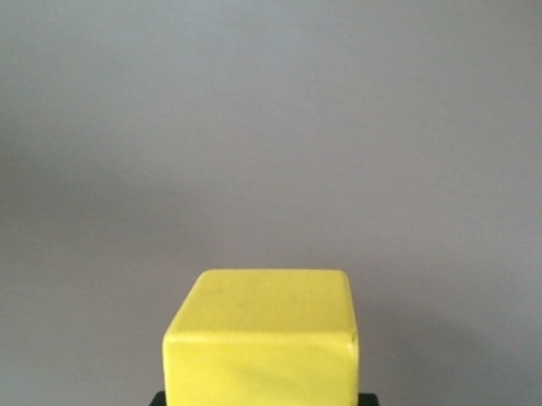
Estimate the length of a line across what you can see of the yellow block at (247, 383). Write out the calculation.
Actual span: about 4.7 cm
Edges: (165, 383), (357, 383)
Span in the image = 357 - 165 = 192 px
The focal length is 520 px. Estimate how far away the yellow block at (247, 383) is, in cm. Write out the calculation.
Depth = focal length * actual span / span in the image = 520 * 4.7 / 192 = 12.7 cm
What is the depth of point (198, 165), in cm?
32.6
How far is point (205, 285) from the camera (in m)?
0.160
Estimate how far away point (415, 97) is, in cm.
30.5
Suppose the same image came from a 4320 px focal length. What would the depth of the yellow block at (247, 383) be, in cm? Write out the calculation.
Depth = focal length * actual span / span in the image = 4320 * 4.7 / 192 = 105.8 cm
